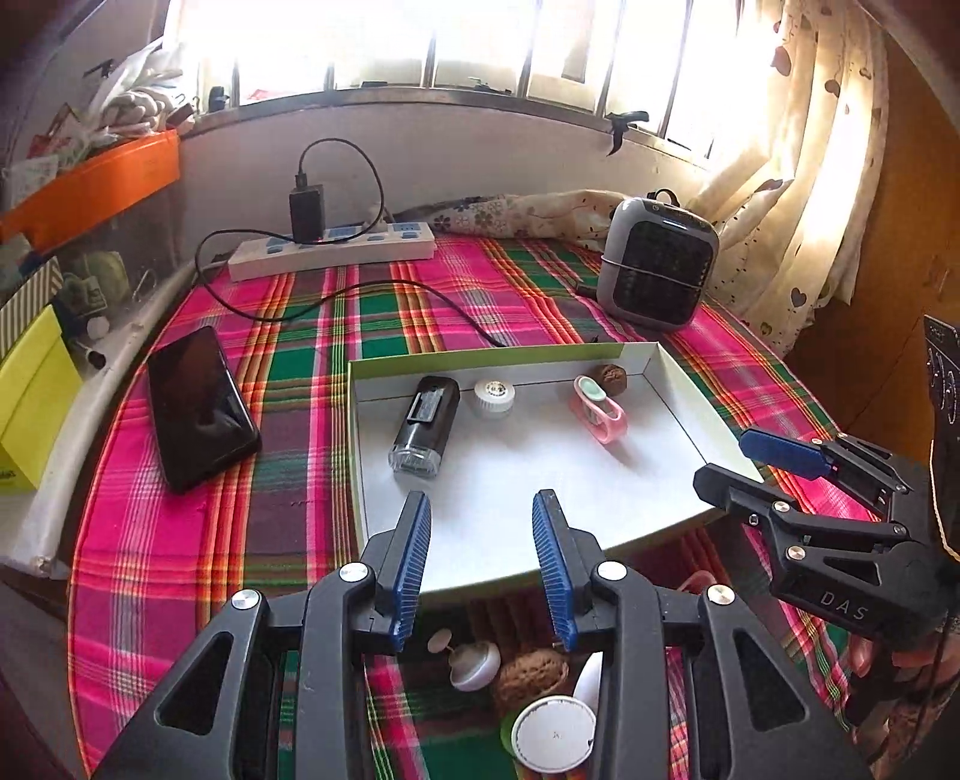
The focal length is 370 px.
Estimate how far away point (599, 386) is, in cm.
26.2
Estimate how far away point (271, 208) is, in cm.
41.7
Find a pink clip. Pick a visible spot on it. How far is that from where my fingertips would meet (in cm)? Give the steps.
Where the fingertips would meet: pixel (478, 503), depth ~ 13.1 cm
Pink clip: pixel (605, 418), depth ~ 23.0 cm
Ahead = object depth - fingertip depth = 23.0 - 13.1 = 9.9 cm
Right of the fingertips ~ 8.2 cm
Down from the fingertips ~ -2.7 cm
Distance = sqrt(ahead**2 + right**2 + down**2) = sqrt(9.9**2 + 8.2**2 + (-2.7)**2) = 13.1 cm
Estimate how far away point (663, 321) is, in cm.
35.1
